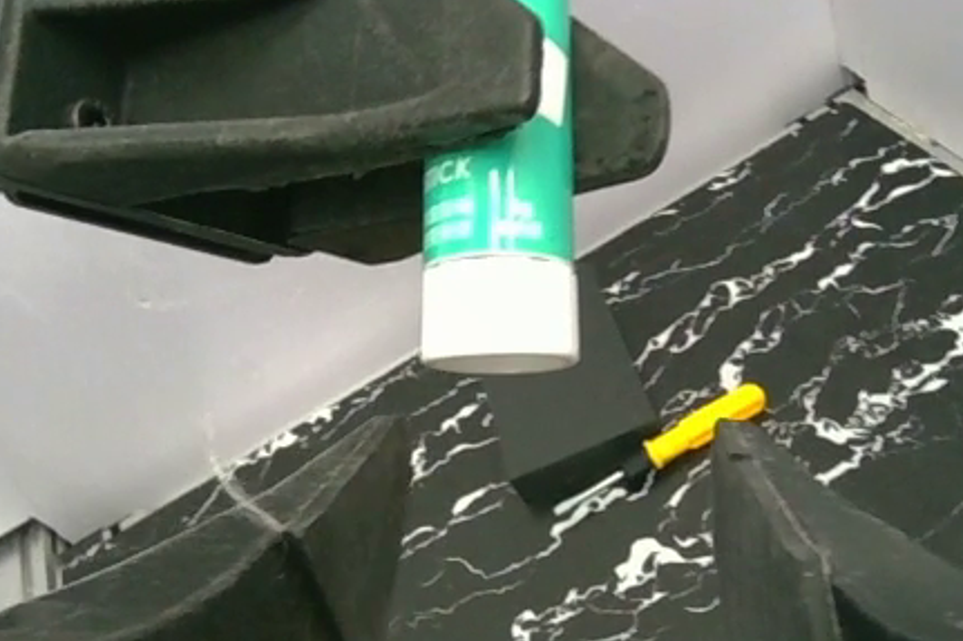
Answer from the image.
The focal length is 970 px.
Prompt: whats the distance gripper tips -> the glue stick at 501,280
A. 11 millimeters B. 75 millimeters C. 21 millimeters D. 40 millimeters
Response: D

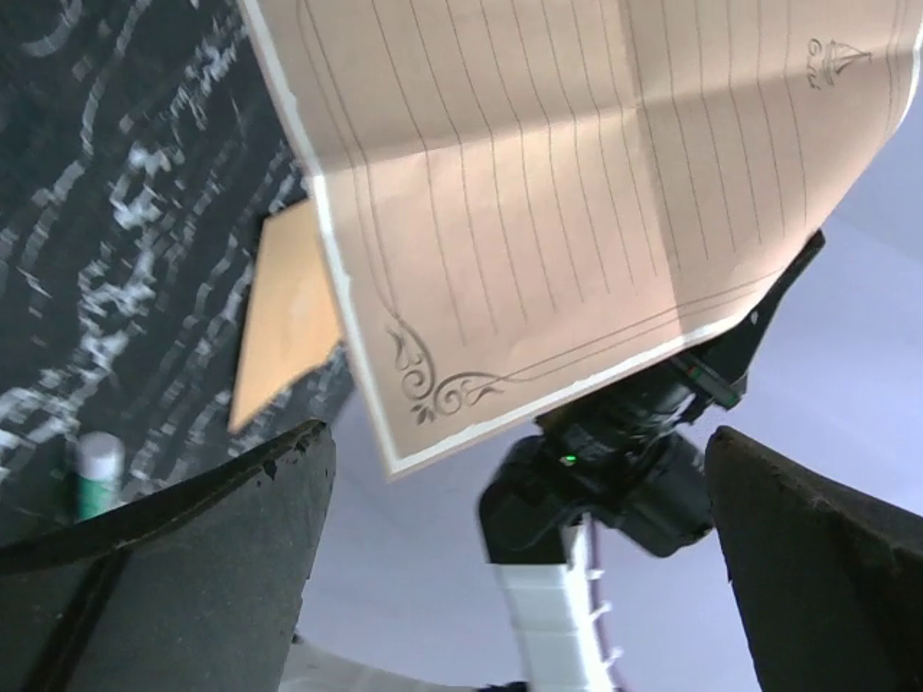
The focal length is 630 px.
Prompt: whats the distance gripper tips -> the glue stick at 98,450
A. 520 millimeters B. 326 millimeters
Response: B

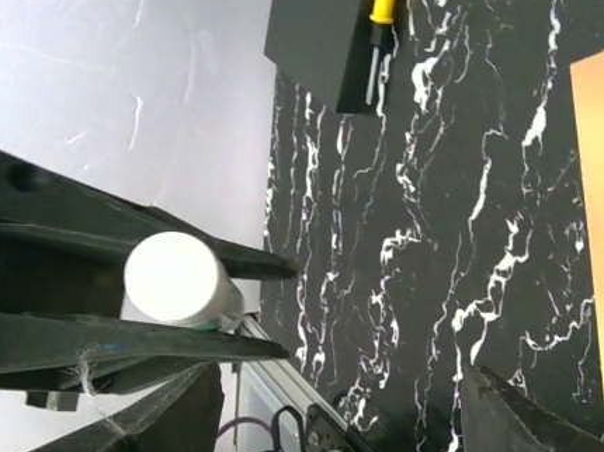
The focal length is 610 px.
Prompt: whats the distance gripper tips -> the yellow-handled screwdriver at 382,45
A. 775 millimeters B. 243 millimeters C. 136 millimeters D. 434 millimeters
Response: D

